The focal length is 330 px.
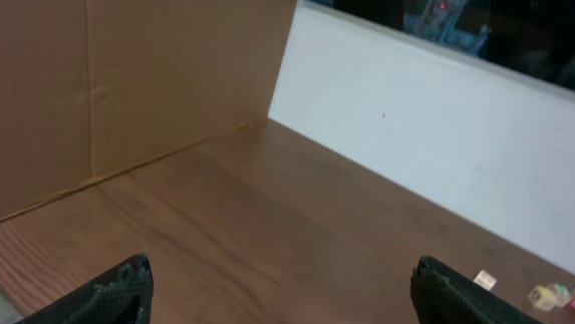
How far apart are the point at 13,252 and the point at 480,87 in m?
0.957

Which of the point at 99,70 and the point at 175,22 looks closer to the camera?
the point at 99,70

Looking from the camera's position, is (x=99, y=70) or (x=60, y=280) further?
(x=99, y=70)

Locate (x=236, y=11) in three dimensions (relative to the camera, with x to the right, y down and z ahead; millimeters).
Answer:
(-116, -340, 726)

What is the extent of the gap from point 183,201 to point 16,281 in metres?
0.280

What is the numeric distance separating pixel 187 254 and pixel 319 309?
0.765ft

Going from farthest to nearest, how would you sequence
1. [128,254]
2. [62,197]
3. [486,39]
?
[486,39], [62,197], [128,254]

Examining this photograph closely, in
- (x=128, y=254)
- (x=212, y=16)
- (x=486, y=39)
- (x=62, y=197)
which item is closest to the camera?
(x=128, y=254)

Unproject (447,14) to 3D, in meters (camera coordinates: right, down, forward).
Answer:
(0.392, -0.363, 0.795)

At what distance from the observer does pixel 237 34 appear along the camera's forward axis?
2.509 ft

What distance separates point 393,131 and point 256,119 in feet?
1.363

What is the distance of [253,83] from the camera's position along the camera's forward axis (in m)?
0.919

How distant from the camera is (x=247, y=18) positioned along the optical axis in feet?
2.522

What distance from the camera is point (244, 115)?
964mm

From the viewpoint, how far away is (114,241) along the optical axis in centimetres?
52.4

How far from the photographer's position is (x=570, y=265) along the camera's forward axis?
0.794m

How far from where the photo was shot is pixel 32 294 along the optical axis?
42.1 centimetres

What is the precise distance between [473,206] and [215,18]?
2.584 feet

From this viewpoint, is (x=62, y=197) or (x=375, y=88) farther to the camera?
(x=375, y=88)

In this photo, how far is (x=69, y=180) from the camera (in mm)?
571

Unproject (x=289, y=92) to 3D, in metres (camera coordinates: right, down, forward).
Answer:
(0.005, -0.218, 1.024)

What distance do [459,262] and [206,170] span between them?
599 millimetres

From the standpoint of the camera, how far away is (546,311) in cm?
65.1
